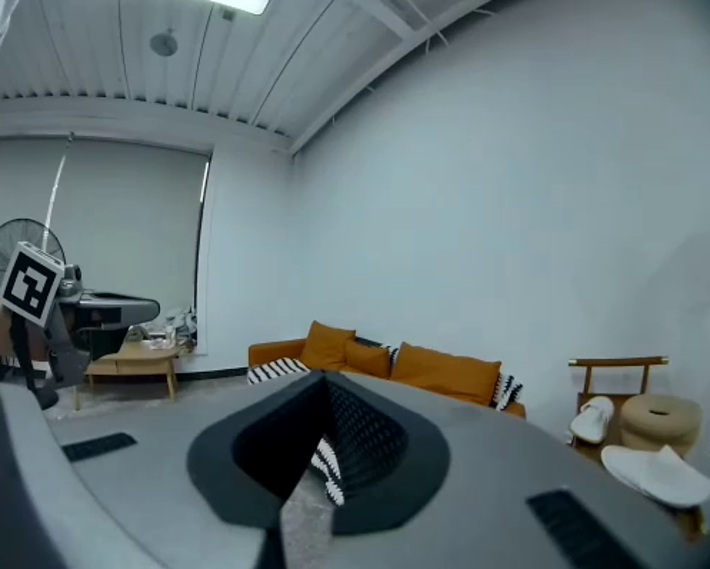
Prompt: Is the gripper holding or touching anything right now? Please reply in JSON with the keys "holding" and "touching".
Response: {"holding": null, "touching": null}

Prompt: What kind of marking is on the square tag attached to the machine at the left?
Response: A black-and-white blocky marker pattern

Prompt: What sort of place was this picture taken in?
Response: It looks like an indoor lounge area with plain pale walls and a ribbed white ceiling.

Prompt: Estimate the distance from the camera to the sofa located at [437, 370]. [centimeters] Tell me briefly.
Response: Maybe 100 centimetres.

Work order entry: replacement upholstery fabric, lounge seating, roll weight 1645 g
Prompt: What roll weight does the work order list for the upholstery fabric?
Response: The work order lists a roll weight of 1645 g.

